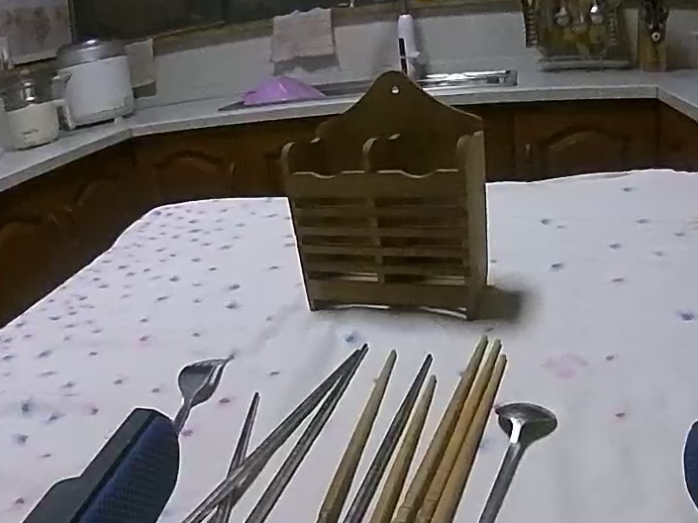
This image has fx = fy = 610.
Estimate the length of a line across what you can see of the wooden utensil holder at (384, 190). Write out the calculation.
Actual span ~ 18.7 cm
Opposite edges: (380, 78), (388, 306)
Apparent span = sqrt((388 - 380)**2 + (306 - 78)**2) = 228 px
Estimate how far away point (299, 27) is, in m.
1.953
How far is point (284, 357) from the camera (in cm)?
42.7
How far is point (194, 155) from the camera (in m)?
1.584
